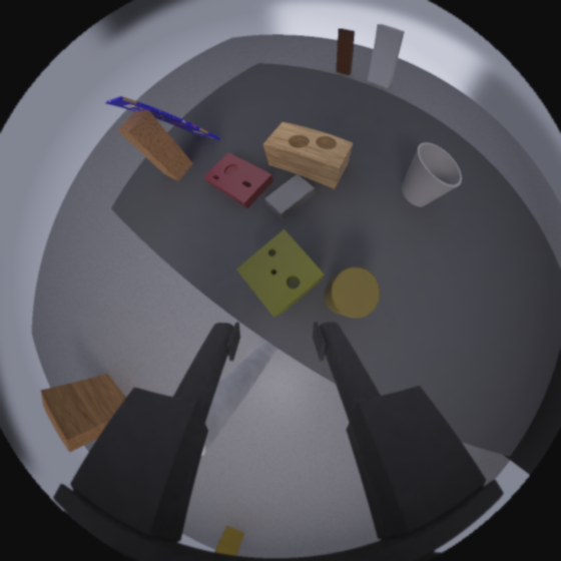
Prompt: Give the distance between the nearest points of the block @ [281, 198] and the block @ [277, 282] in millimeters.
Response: 45

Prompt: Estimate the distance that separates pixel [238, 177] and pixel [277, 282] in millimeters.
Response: 196

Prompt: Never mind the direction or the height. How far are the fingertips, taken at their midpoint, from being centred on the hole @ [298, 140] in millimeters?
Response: 248

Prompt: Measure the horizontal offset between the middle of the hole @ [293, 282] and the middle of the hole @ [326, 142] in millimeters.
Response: 214

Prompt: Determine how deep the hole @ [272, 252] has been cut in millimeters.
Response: 7

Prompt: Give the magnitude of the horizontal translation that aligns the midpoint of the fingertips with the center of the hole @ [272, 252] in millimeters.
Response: 69

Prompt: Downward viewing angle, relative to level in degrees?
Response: 80

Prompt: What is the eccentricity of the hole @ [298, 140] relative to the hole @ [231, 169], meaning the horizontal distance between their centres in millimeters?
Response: 116

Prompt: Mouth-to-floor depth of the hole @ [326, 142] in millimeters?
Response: 19

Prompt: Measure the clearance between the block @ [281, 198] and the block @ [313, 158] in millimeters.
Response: 12

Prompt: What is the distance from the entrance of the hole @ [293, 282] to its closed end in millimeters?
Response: 10

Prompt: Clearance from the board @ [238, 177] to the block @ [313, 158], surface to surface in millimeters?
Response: 23

